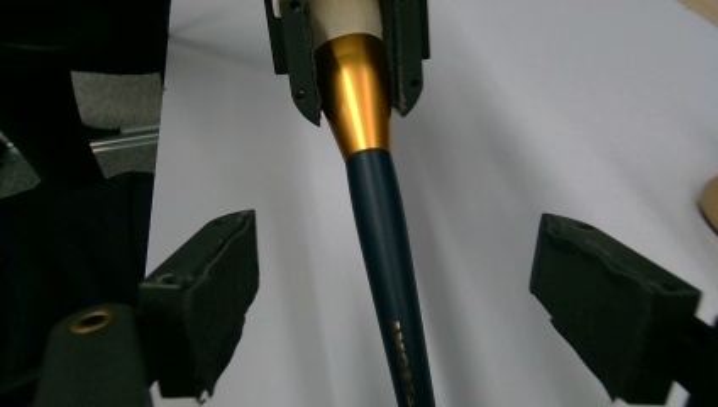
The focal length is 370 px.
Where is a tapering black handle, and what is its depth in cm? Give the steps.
Pixel: (378, 204)
Endpoints: (370, 283), (413, 275)
Apparent span = √((413 − 370)² + (283 − 275)²) = 44 px
Real span ≈ 1.3 cm
Distance from the camera = focal length × real span ÷ apparent span = 370 × 1.3 ÷ 44 = 10.9 cm
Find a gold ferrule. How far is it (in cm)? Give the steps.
Pixel: (353, 73)
Endpoints: (322, 100), (386, 91)
Apparent span = √((386 − 322)² + (100 − 91)²) = 65 px
Real span ≈ 2.2 cm
Distance from the camera = focal length × real span ÷ apparent span = 370 × 2.2 ÷ 65 = 12.5 cm
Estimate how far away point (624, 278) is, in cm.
6.9
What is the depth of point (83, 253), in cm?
31.1
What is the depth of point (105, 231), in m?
0.331
